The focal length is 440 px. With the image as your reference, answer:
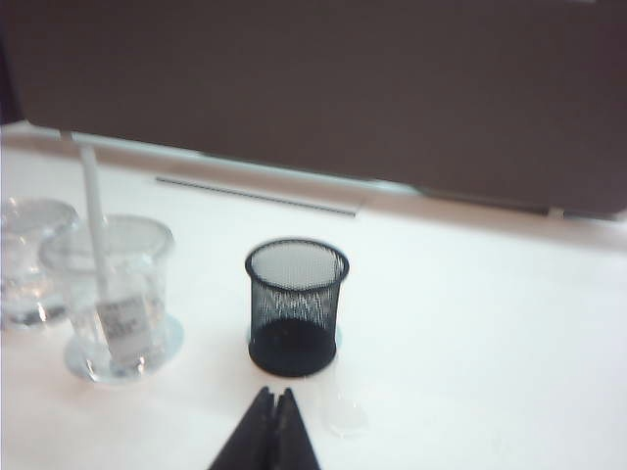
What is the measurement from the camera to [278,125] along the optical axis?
827 millimetres

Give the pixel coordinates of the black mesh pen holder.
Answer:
[296,305]

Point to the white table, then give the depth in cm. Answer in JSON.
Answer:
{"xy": [491, 323], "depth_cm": 48.1}

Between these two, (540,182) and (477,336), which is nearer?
(477,336)

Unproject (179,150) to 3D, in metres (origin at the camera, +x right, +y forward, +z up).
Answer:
(-0.287, 0.921, 0.172)

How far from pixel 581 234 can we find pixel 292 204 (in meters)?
0.465

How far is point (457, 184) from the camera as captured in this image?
30.85 inches

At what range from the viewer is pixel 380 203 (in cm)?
77.2

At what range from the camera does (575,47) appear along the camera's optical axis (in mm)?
637

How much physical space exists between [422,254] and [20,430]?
47.7cm

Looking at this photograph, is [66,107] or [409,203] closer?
[409,203]

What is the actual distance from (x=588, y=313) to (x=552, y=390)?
158 millimetres

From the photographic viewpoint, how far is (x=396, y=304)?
0.502m

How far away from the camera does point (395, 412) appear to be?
1.190 ft

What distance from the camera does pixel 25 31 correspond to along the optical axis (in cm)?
89.2

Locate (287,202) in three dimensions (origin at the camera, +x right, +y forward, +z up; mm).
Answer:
(-53, 749, 53)

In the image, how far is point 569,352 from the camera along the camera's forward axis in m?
0.446

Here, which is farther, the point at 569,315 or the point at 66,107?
the point at 66,107

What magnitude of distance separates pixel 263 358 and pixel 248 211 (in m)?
0.355
